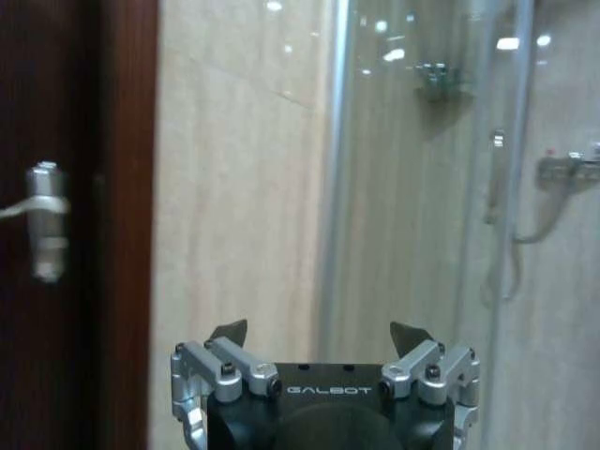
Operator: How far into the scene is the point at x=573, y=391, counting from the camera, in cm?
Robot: 120.5 cm.
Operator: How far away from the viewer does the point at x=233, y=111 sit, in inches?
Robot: 26.9 in.
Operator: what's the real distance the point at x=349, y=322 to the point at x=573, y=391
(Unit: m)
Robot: 1.008 m.
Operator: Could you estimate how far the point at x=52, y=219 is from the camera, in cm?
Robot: 51.9 cm.
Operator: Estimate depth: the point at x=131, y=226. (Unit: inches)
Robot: 20.6 in.
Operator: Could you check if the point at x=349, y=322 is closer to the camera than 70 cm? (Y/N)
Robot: N.
